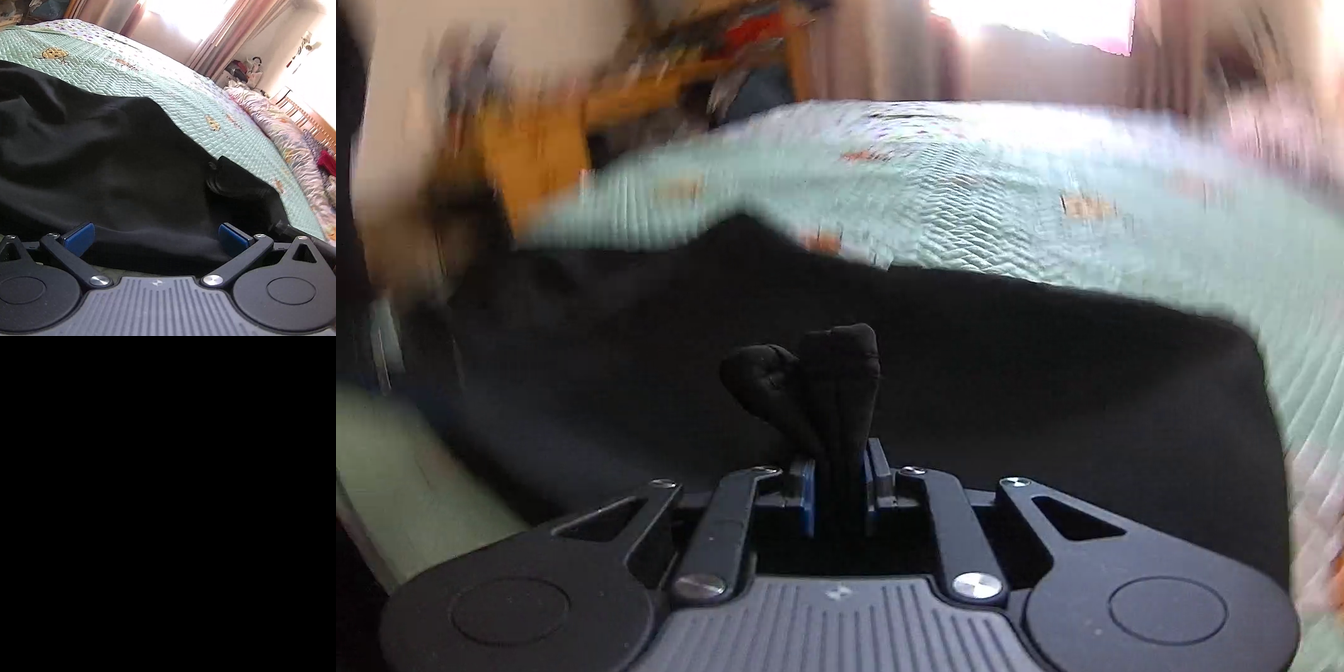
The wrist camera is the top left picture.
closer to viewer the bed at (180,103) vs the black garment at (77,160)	The black garment
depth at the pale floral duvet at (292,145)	1096 mm
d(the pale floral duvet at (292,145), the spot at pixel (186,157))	1103 mm
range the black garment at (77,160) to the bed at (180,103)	511 mm
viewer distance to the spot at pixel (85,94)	283 mm
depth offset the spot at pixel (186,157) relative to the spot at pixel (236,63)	-1933 mm
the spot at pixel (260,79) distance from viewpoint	2358 mm
